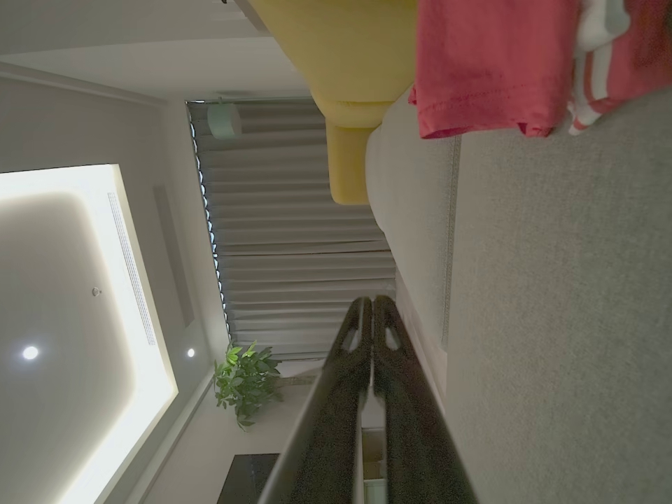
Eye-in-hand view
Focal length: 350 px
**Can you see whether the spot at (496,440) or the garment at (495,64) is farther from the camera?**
The spot at (496,440).

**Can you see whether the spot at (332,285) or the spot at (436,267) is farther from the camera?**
The spot at (332,285).

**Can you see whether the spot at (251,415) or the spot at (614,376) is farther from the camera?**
The spot at (251,415).

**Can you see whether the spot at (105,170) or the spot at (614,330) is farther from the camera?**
The spot at (105,170).

